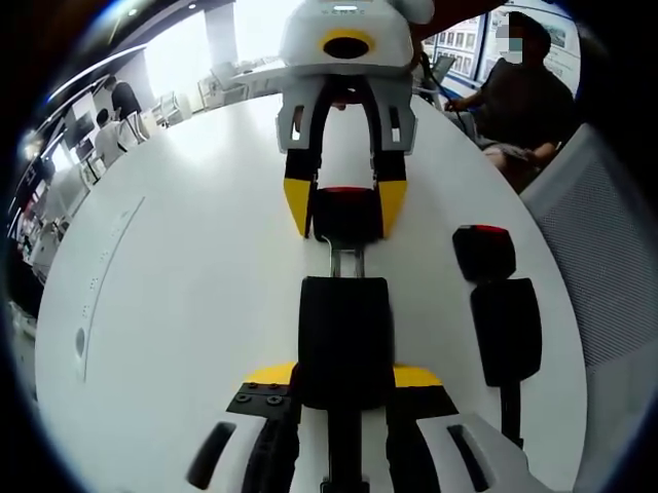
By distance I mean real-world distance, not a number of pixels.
What's the straight distance from the point at [473, 401] over to the point at [446, 153]? Answer in a sentence.

It comes to 303 millimeters.

What's the straight distance from the point at [313, 281] over to the point at [184, 236]? Answer in a sentence.

It comes to 161 millimeters.

What's the straight distance from the point at [278, 176] over to the point at [173, 262]? Answer in a sentence.

It comes to 145 millimeters.

Determine whether the point at [313, 281] is positioned farther from the camera than the point at [278, 176]. (yes/no)

No

Give me the depth of the point at [446, 153]. Tell me briefly.

Roughly 260 millimeters.

